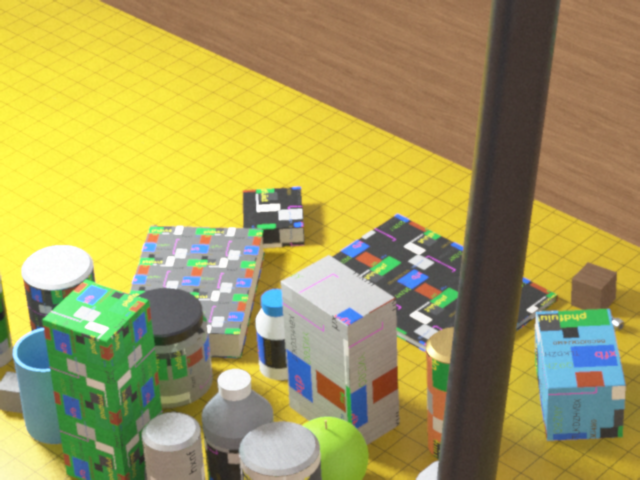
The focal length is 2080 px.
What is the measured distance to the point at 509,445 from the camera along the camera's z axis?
2053 millimetres

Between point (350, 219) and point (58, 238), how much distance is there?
334 mm

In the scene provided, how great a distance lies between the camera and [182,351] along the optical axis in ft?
6.814

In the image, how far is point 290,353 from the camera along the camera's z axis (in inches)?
81.35

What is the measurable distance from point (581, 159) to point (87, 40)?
1.224 meters

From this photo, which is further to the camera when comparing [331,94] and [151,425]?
[331,94]

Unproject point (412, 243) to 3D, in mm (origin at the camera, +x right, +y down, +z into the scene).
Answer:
(103, 4, 2318)

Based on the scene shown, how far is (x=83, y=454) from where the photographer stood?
2.014 meters

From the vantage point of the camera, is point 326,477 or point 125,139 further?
point 125,139

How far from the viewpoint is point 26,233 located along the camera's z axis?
7.820 ft

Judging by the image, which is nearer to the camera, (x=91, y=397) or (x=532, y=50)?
(x=532, y=50)

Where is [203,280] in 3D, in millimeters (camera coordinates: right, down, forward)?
(-126, 44, 2240)

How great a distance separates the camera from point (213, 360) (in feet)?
7.157

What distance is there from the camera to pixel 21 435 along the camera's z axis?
2098 mm

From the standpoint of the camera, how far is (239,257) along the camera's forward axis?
7.452ft

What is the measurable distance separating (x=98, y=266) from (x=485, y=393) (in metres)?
0.789

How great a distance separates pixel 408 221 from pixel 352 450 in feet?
1.473
